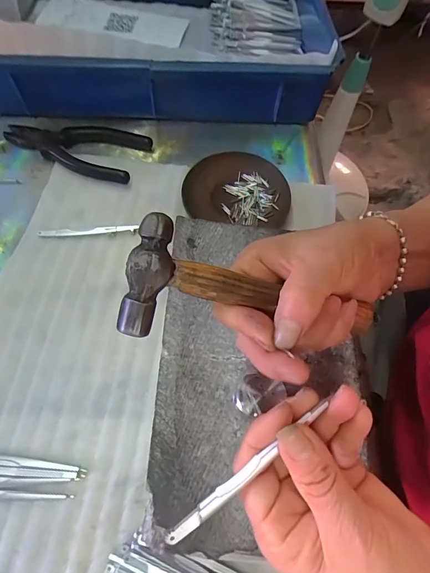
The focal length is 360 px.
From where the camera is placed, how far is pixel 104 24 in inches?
21.25

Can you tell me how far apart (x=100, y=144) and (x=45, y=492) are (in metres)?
0.365

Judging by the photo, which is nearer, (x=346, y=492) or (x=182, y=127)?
(x=346, y=492)

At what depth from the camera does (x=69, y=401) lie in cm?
30.7

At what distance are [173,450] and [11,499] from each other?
0.459 ft

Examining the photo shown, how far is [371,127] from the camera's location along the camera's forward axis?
1.322m

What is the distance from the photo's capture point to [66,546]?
0.264 meters

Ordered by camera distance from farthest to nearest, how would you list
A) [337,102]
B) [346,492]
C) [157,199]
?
[337,102]
[157,199]
[346,492]

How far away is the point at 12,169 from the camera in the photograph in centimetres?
41.3

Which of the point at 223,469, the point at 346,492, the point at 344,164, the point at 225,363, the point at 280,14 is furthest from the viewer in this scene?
the point at 344,164

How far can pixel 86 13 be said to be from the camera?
0.549m

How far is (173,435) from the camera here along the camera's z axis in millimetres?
247

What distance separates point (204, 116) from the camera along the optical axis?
43.7 cm

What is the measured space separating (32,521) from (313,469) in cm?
22.8

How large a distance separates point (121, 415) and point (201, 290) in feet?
0.553

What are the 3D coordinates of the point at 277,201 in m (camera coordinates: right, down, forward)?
(0.070, -0.095, 0.401)

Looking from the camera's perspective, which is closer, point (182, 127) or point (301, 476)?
point (301, 476)

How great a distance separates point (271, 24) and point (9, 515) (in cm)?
64.9

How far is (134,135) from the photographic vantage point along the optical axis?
0.432 m

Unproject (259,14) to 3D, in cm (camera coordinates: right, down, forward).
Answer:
(6.5, -39.7, 52.2)

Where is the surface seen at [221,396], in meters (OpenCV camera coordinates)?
(0.005, 0.080, 0.260)

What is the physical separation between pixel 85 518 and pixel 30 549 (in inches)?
1.64

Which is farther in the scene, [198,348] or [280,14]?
[280,14]
